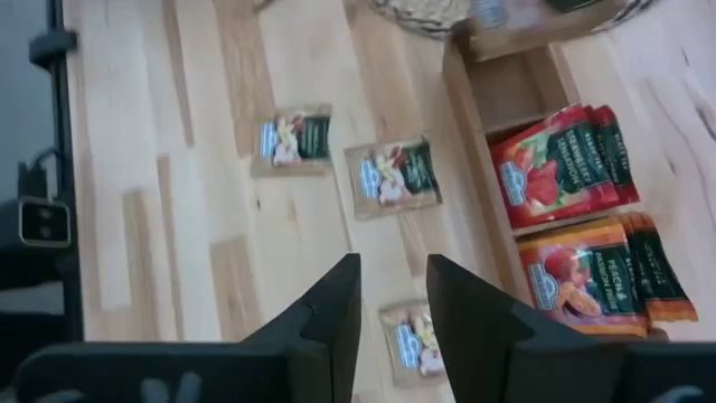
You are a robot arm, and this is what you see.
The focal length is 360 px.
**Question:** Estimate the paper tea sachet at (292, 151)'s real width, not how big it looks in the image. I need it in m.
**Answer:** 0.068

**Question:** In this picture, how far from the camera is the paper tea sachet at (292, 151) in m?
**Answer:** 0.336

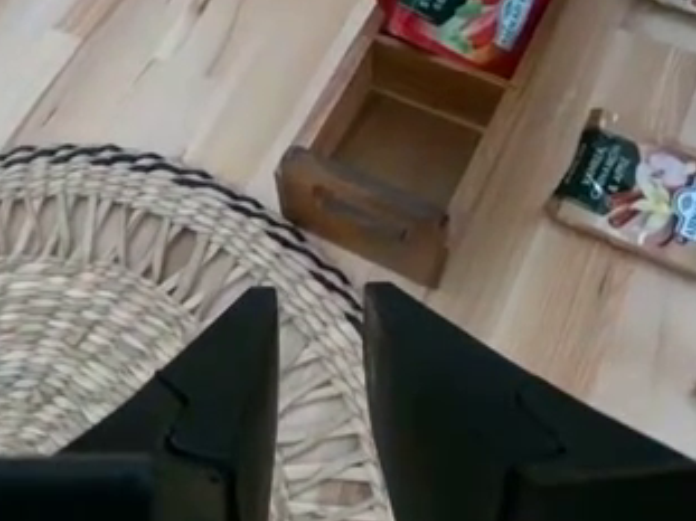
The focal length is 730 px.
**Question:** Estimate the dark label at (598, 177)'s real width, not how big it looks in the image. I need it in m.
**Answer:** 0.028

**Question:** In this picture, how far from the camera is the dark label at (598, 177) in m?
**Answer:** 0.334

